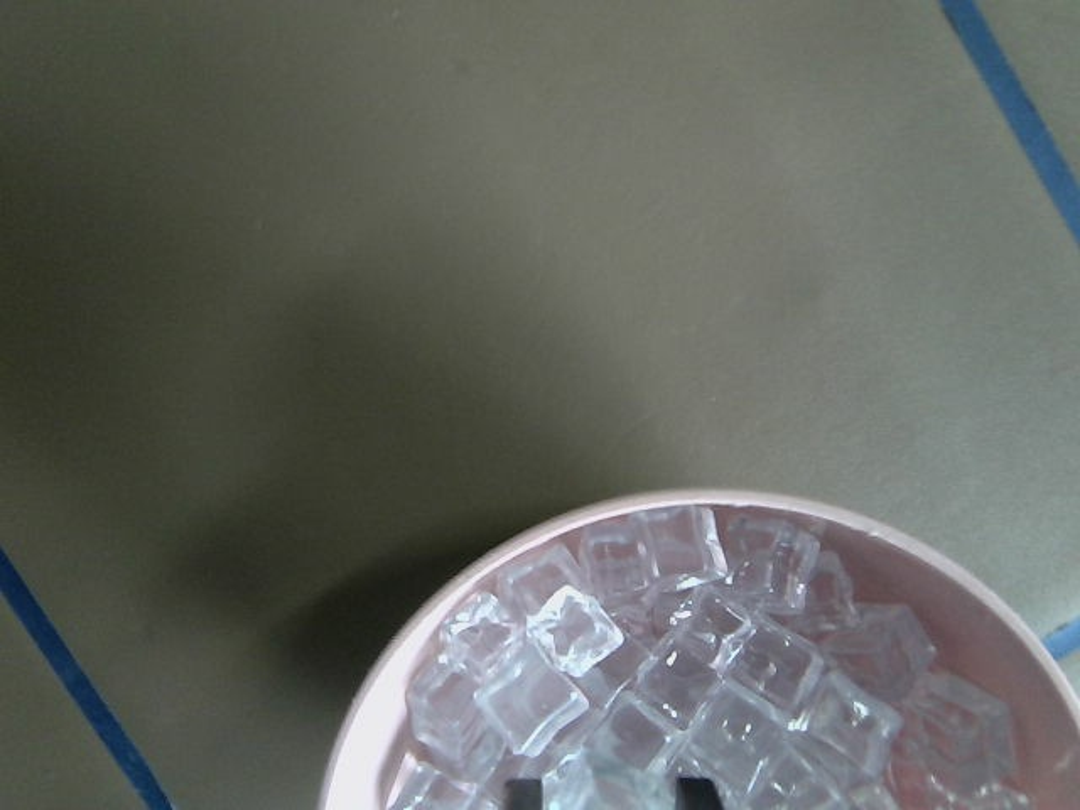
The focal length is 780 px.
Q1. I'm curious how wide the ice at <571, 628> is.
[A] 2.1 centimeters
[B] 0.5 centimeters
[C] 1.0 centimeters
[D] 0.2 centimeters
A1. A

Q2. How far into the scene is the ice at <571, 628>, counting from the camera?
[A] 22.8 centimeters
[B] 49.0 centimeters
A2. A

